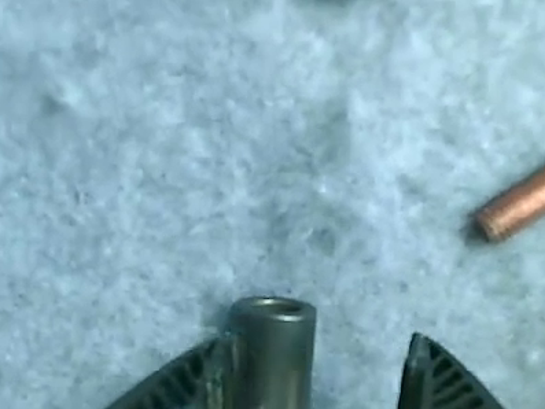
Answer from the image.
Q1. Range to the point at (419,24)?
Options: 26.4 centimetres | 13.6 centimetres
A1. 13.6 centimetres

Q2. In this image, is the point at (389,361) over 25 centimetres away from the camera?
Options: Yes | No
A2. No

Q3. Can you tell how far the point at (4,158) is from the camera?
Options: 8.8 centimetres | 27.9 centimetres | 12.9 centimetres | 19.0 centimetres
A3. 12.9 centimetres

Q4. What's the distance to the point at (147,214) from the camera position?
Options: 19.4 centimetres | 13.2 centimetres | 6.1 centimetres | 9.0 centimetres
A4. 13.2 centimetres

Q5. Find the distance between the point at (389,361) and the point at (338,191).
Options: 2.3 centimetres | 4.1 centimetres
A5. 4.1 centimetres

Q6. From where this photo was taken, how far away is the point at (341,367)?
Options: 13.9 centimetres | 8.6 centimetres | 5.3 centimetres
A6. 13.9 centimetres

